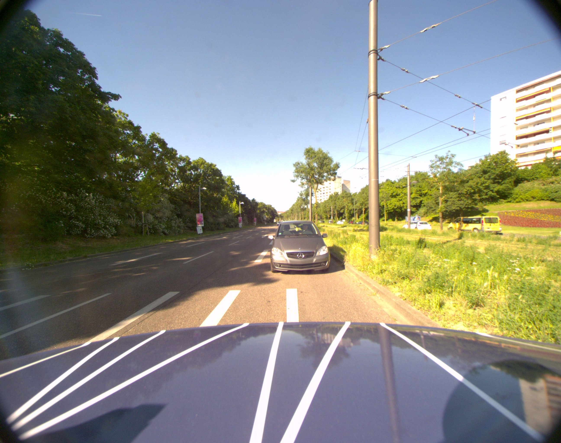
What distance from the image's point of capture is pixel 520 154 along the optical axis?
5966cm

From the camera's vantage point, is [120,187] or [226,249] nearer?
[226,249]

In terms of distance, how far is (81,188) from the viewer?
51.8 feet

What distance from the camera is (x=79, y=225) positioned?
13410mm

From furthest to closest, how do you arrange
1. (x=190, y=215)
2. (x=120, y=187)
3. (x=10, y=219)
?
(x=190, y=215), (x=120, y=187), (x=10, y=219)

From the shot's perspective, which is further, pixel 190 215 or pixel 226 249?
pixel 190 215

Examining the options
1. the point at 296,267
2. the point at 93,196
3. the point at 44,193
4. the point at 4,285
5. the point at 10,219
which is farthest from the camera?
the point at 93,196

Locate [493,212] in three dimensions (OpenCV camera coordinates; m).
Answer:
(36.70, -1.98, 34.13)

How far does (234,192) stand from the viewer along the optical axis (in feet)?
188

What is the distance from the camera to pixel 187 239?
2002 cm

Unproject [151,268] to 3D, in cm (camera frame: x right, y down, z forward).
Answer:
(-504, 176, 765)

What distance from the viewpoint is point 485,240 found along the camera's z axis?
1288 cm

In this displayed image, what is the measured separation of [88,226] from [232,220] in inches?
1308

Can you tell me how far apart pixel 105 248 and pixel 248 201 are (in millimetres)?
47391

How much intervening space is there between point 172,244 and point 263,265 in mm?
12456

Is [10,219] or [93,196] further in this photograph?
[93,196]

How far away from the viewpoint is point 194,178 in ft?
86.7

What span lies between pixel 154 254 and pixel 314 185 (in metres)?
14.4

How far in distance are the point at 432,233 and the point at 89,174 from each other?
983 inches

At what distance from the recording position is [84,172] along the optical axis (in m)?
10.6

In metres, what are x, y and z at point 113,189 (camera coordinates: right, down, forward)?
(-15.34, -3.11, 18.03)

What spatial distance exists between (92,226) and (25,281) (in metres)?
9.59

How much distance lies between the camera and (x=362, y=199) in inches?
1465
